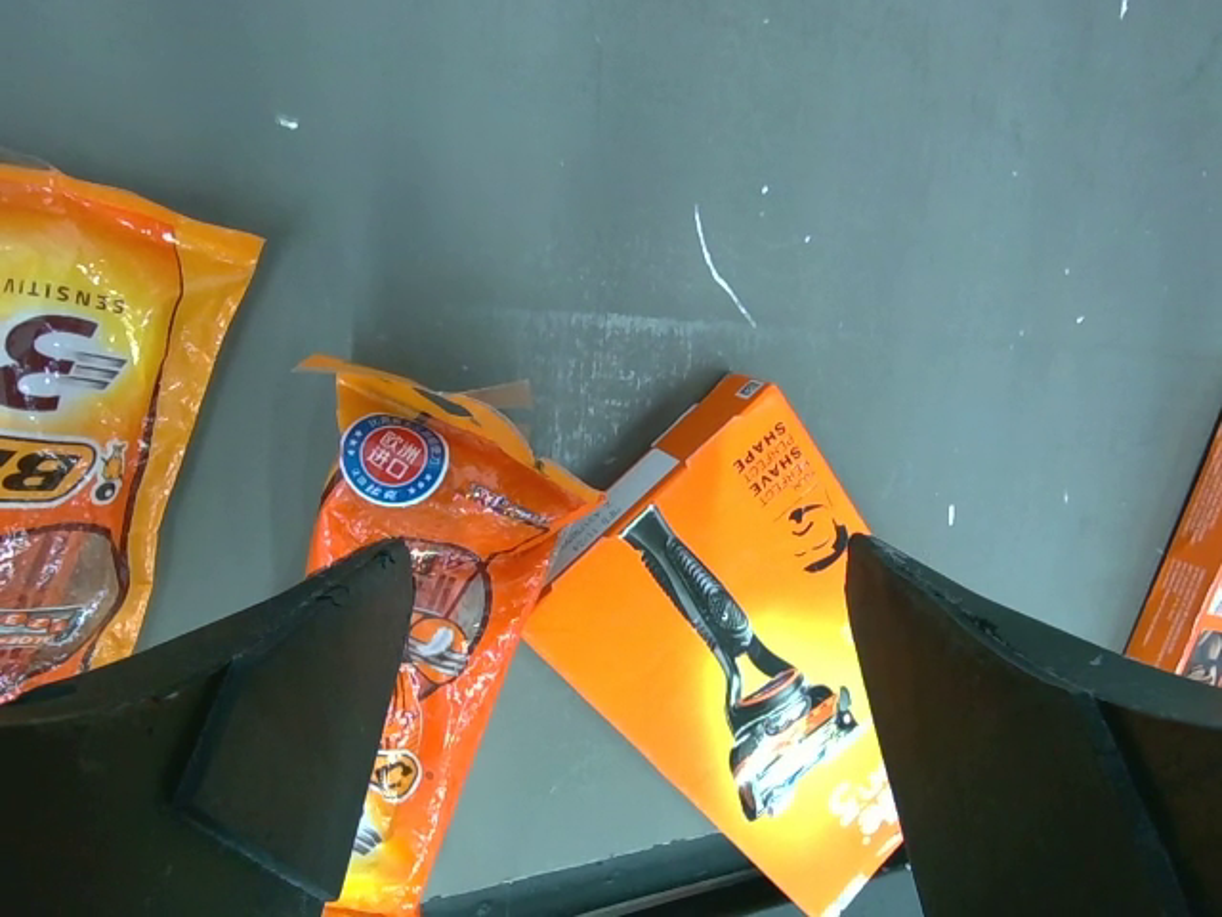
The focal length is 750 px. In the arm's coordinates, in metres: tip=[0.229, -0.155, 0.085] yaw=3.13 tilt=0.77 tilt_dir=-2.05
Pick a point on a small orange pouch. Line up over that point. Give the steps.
Small orange pouch: pixel (440, 472)
Where the gripper would land: (571, 514)
Offset right in the picture ~ -0.029 m
Offset up in the picture ~ 0.012 m
Picture right, in the arm's axes = (cos(yaw), sin(yaw)) = (cos(3.13), sin(3.13)) = (-1.000, 0.012)
Picture up, in the arm's axes = (-sin(yaw), cos(yaw)) = (-0.012, -1.000)
Move = offset right * picture right + offset up * picture up = -0.029 * (-1.000, 0.012) + 0.012 * (-0.012, -1.000) = (0.029, -0.012) m
New position = tip + move = (0.229, -0.155) + (0.029, -0.012) = (0.258, -0.167) m
Length of the move = sqrt(0.029**2 + (-0.012)**2) = 0.031 m
Lined up before moving (within 0.02 m)? 0.031 >= 0.02, so no
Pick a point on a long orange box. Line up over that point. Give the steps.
Long orange box: pixel (694, 616)
Where the gripper would land: (571, 514)
Offset right in the picture ~ 0.043 m
Offset up in the picture ~ -0.040 m
Picture right, in the arm's axes = (cos(yaw), sin(yaw)) = (cos(3.13), sin(3.13)) = (-1.000, 0.012)
Picture up, in the arm's axes = (-sin(yaw), cos(yaw)) = (-0.012, -1.000)
Move = offset right * picture right + offset up * picture up = 0.043 * (-1.000, 0.012) + (-0.040) * (-0.012, -1.000) = (-0.043, 0.041) m
New position = tip + move = (0.229, -0.155) + (-0.043, 0.041) = (0.186, -0.114) m
Length of the move = sqrt((-0.043)**2 + 0.041**2) = 0.059 m
Lined up before moving (within 0.02 m)? 0.059 >= 0.02, so no
